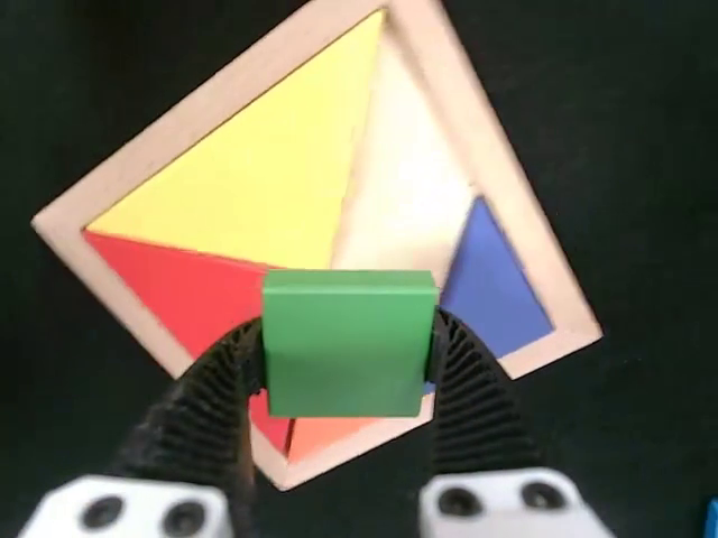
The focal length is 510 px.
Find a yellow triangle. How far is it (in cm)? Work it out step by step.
Location: (255, 195)
Edge pixels: (233, 117), (331, 249)
Size in the image = √((331 - 233)² + (249 - 117)²) = 164 px
Physical size ≈ 4.3 cm
Depth = focal length · physical size / size in the image = 510 · 4.3 / 164 = 13.4 cm
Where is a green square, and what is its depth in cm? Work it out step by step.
Location: (344, 333)
Edge pixels: (264, 343), (429, 343)
Size in the image = 429 - 264 = 165 px
Physical size ≈ 3.9 cm
Depth = focal length · physical size / size in the image = 510 · 3.9 / 165 = 12.1 cm
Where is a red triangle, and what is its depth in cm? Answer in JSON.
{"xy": [200, 296], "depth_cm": 15.0}
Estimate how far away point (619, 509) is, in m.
0.191
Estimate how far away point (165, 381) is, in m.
0.171
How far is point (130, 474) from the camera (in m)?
0.081
